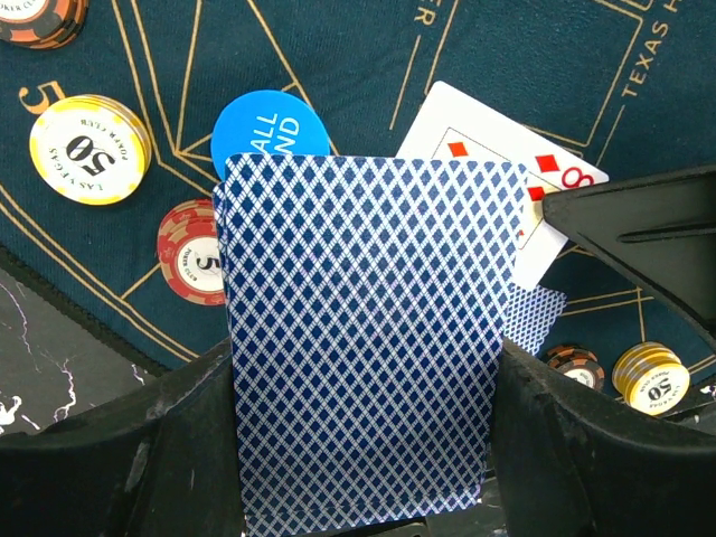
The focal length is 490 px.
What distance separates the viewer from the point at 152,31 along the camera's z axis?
19.1 cm

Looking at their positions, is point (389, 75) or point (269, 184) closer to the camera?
point (269, 184)

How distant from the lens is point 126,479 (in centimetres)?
6.7

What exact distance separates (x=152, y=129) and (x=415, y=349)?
156mm

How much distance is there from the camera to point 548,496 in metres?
0.081

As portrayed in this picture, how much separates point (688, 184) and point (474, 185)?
12.2 cm

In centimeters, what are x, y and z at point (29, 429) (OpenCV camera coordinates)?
(-17.5, 8.6, 26.3)

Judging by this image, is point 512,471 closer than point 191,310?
Yes

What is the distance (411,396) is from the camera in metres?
0.116

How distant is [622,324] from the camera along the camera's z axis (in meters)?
0.281

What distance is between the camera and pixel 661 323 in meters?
0.285

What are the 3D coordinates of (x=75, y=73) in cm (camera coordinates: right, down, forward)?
(-11.0, -7.6, 19.4)

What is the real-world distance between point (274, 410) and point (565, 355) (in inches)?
8.53

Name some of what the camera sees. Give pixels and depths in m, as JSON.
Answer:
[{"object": "blue-backed card", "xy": [363, 270], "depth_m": 0.105}]

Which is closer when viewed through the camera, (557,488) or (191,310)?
(557,488)

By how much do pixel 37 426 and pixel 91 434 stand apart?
0.794ft

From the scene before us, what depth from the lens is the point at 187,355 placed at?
25.1cm

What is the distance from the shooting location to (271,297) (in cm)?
10.5
